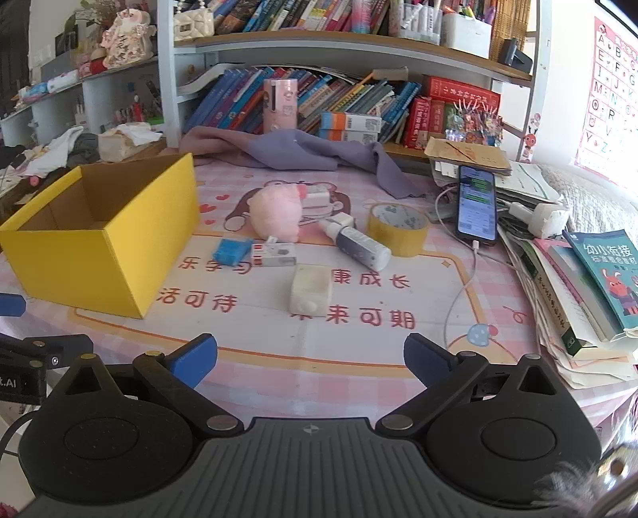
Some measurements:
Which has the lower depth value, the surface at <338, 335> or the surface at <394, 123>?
It's the surface at <338, 335>.
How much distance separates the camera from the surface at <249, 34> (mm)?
Around 555 mm.
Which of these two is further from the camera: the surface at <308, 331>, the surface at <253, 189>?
Probably the surface at <253, 189>.
